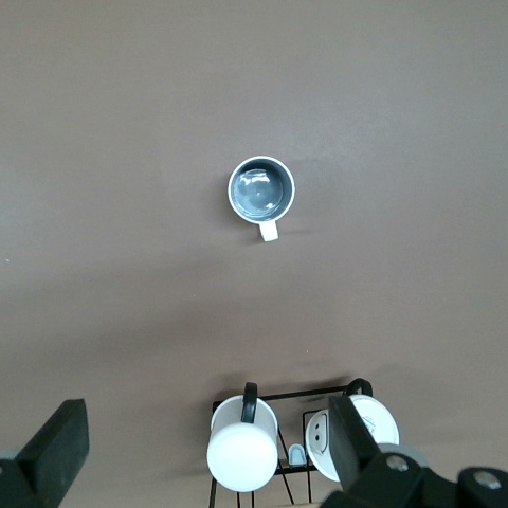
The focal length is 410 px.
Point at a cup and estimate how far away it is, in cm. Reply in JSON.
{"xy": [243, 439], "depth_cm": 49.4}
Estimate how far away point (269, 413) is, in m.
0.572
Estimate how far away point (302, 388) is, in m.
0.641
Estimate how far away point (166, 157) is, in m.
0.591
